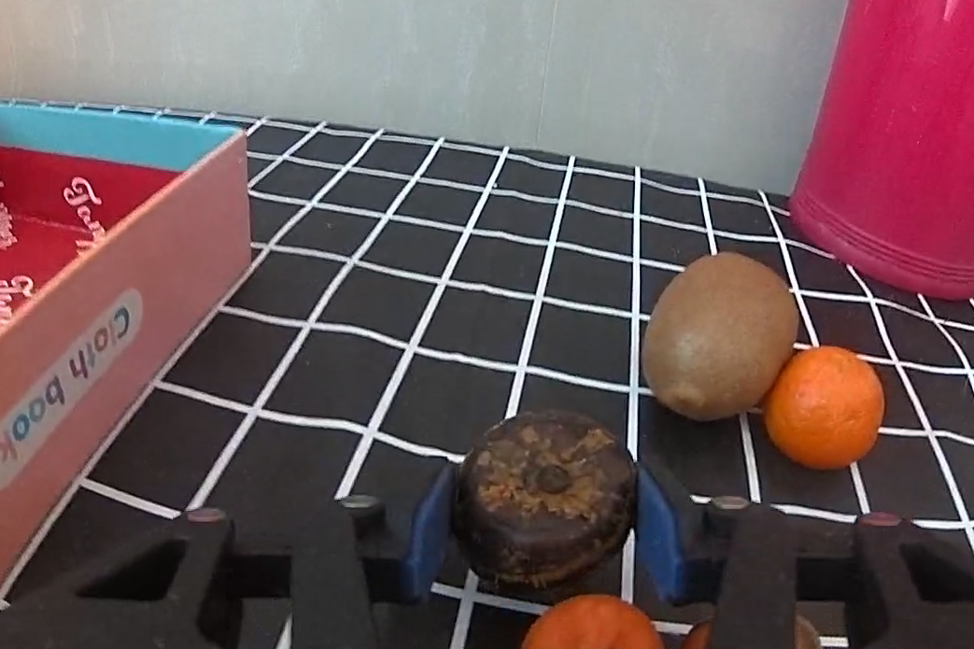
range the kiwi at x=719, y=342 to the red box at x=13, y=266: 279mm
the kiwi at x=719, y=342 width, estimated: 45mm
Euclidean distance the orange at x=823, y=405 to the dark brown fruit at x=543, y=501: 115mm
